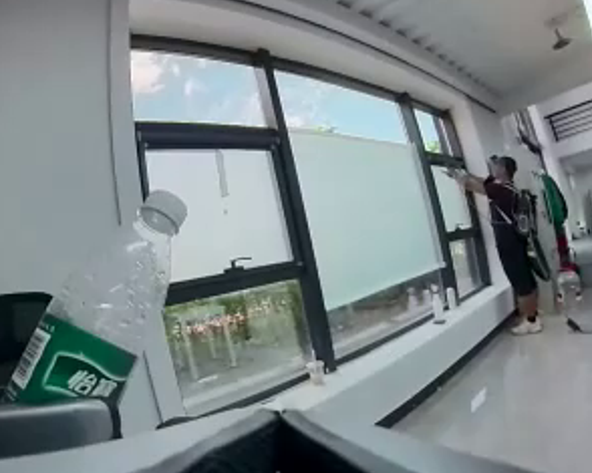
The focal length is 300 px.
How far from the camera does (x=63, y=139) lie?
0.974m

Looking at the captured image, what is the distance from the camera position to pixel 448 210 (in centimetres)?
308.4

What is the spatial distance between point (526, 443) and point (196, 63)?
9.062ft

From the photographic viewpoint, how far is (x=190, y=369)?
137.5 centimetres

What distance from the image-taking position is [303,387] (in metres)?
1.575

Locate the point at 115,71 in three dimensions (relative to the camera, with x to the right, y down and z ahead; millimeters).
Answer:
(-768, -730, 1125)

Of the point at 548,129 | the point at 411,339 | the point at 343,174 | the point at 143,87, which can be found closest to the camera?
the point at 143,87

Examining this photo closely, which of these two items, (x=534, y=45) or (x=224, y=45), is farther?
(x=534, y=45)

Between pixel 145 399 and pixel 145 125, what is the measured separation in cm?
127.7

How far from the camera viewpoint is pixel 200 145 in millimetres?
1598

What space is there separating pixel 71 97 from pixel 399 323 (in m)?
2.490

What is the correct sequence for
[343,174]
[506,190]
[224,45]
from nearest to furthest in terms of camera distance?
[224,45] → [343,174] → [506,190]

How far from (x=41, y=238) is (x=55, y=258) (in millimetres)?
89

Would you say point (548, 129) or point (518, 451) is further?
point (548, 129)

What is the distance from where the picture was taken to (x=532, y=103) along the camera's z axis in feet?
11.599

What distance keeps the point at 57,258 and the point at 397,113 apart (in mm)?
3096

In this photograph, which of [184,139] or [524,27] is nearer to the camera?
[184,139]

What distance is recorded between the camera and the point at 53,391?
11.7cm

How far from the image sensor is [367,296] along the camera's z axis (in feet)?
7.035

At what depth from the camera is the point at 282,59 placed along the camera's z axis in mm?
2128

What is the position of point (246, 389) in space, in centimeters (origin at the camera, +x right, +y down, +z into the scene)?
(-26.2, 82.4, 151.2)

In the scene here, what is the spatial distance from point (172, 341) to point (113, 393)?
1.378m

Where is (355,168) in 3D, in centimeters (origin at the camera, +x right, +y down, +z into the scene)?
(46.3, -53.6, 235.2)
